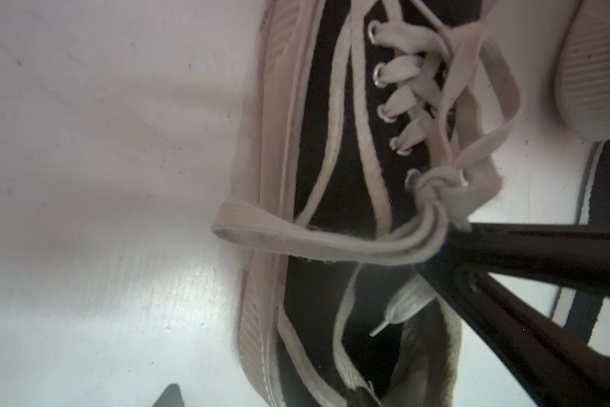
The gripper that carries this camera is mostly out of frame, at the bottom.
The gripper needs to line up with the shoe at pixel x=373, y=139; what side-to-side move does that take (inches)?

I'd say 1.7 in to the right.

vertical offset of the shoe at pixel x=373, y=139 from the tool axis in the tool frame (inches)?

Move 2.4 in up.

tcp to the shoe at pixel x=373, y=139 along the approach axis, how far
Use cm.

Around 6.2 cm to go.

